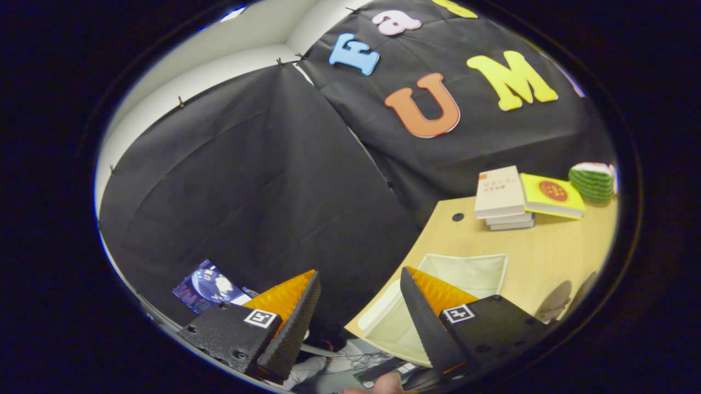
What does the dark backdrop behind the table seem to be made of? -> It seems to be made of black fabric.
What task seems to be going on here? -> Using a gripper at a table
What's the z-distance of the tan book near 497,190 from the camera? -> Around 48.5 cm.
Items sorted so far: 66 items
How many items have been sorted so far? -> So far, 66 items have been sorted.
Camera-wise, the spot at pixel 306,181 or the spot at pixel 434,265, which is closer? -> The spot at pixel 434,265.
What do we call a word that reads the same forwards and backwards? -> A word that reads the same both ways is called a palindrome.
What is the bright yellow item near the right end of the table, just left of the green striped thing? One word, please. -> Book
